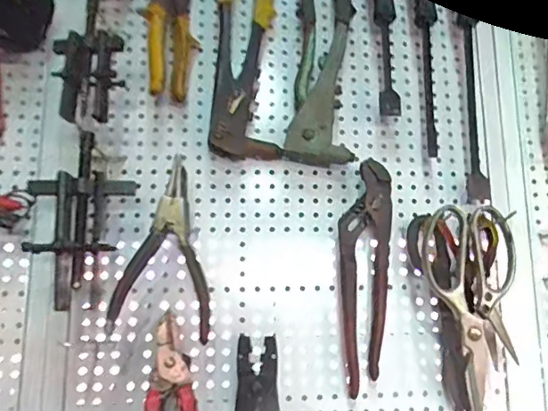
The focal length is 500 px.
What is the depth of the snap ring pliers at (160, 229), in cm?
47.3
